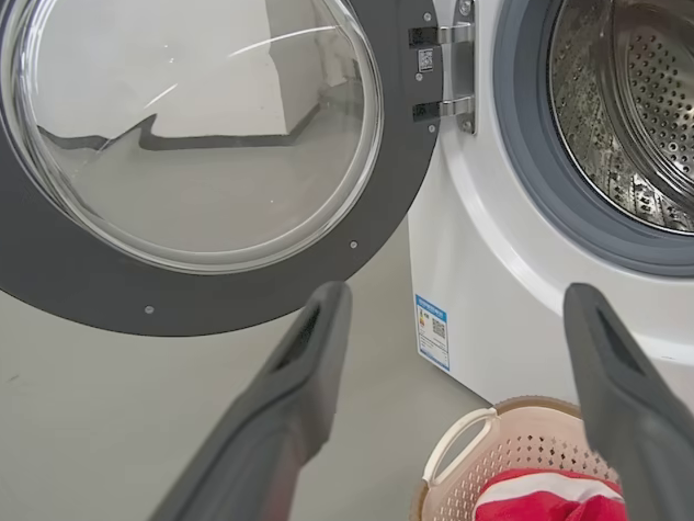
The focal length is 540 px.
1. how much behind the surface at (607,273) is the surface at (384,370)
[A] 33.6 cm
[B] 66.5 cm
A
2. Quick one: depth of the surface at (349,245)?
[A] 103.9 cm
[B] 57.1 cm
B
3. Say which is nearer to the lens: the surface at (282,24) or the surface at (90,267).
[A] the surface at (282,24)
[B] the surface at (90,267)
A
